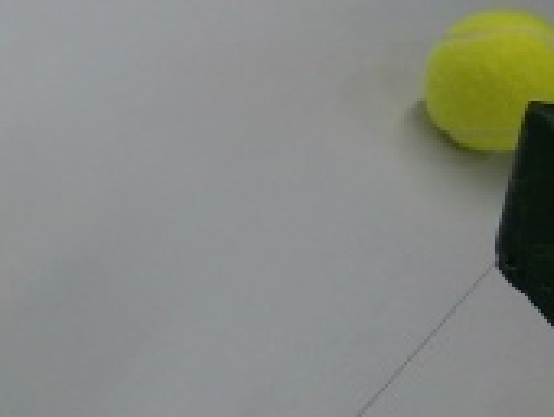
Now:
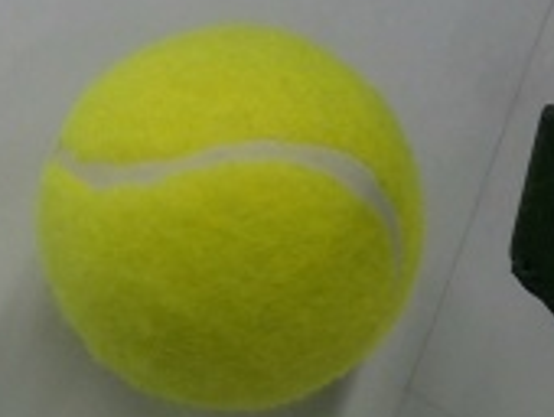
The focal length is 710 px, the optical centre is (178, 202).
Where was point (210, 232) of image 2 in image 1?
[508, 49]
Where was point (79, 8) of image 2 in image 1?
[419, 35]
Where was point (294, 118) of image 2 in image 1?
[538, 26]
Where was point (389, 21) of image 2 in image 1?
out of view
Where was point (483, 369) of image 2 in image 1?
out of view
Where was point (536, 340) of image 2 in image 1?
out of view
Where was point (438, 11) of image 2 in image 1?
out of view
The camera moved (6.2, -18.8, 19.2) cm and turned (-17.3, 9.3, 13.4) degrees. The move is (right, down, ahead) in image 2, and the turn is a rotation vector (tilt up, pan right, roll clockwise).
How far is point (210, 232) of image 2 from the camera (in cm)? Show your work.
Match in image 1: (508, 49)
Lens distortion: small
With the camera's turn undone = (508, 49) rotated by (17.3, -9.3, -13.4) degrees = (338, -249)
Disparity in y = -249 − 232 = -481 px
Pixels from centre = -249 − 202 = -451 px
Depth = (focal length × move down − pixels from centre × move ahead) / disparity = (710 × (-18.8) − (-451) × 19.2) / (-481) = (-13348 − (-8659.2)) / (-481) = -4688.8 / (-481) = 9.7 cm
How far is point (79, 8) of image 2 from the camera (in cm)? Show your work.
Match in image 1: (419, 35)
Lens distortion: small
With the camera's turn undone = (419, 35) rotated by (17.3, -9.3, -13.4) degrees = (245, -249)
Disparity in y = -249 − 8 = -257 px
Pixels from centre = -249 − 202 = -451 px
Depth = (focal length × move down − pixels from centre × move ahead) / disparity = (710 × (-18.8) − (-451) × 19.2) / (-257) = (-13348 − (-8659.2)) / (-257) = -4688.8 / (-257) = 18.2 cm
